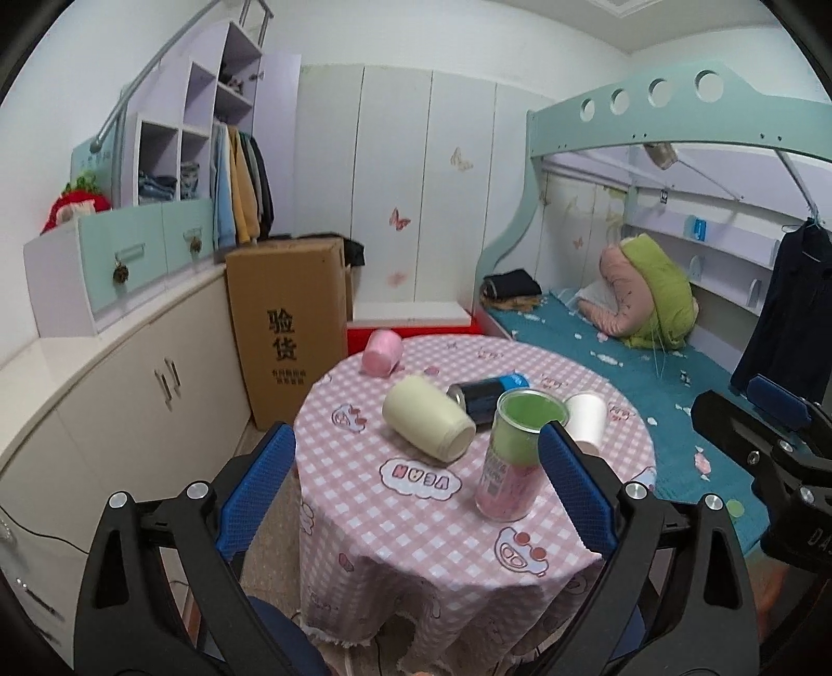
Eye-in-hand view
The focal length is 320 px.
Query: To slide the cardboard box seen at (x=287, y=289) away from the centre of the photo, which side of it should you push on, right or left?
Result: right
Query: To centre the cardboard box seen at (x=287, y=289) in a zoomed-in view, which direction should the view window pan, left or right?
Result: left
